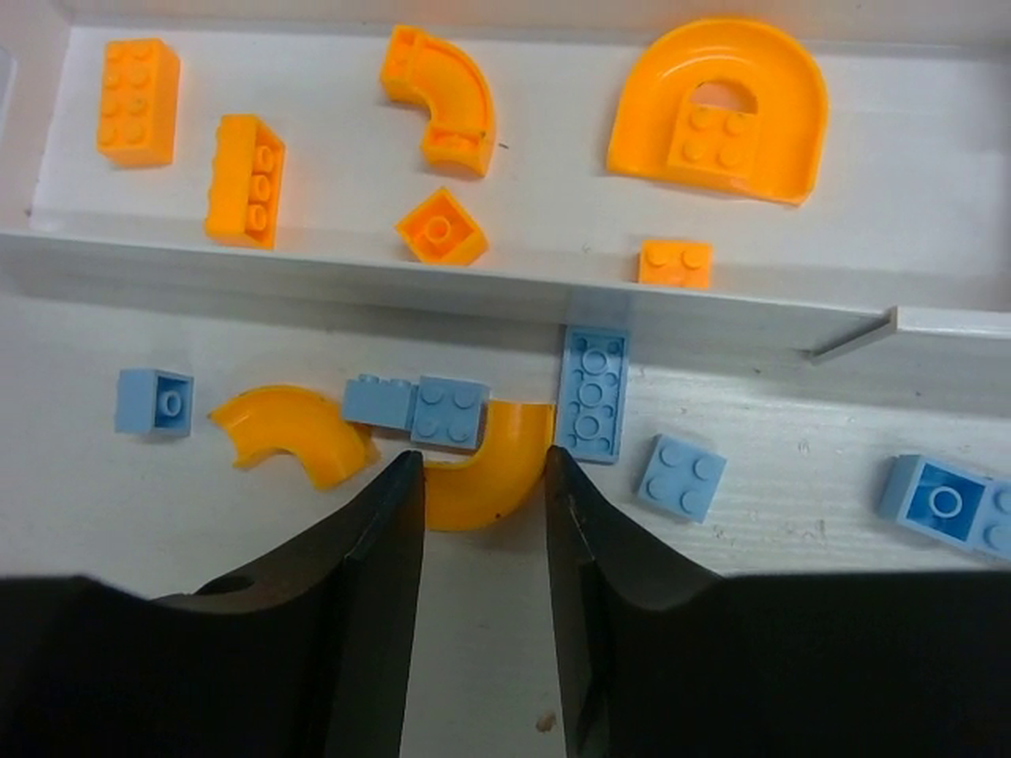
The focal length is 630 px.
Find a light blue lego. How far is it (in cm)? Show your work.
Position in the image: (152, 398)
Edges: (152, 433), (155, 370)
Size in pixels = √((155 - 152)² + (433 - 370)²) = 63 px
Real size ≈ 1.6 cm
Depth = focal length · real size / size in pixels = 630 · 1.6 / 63 = 16.0 cm
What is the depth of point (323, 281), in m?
0.144
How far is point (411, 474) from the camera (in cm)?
12.6
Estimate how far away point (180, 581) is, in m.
0.162
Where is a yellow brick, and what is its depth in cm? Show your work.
Position in the image: (135, 135)
Edges: (133, 167), (142, 39)
Size in pixels = √((142 - 133)² + (167 - 39)²) = 128 px
Real size ≈ 3.3 cm
Depth = focal length · real size / size in pixels = 630 · 3.3 / 128 = 16.2 cm
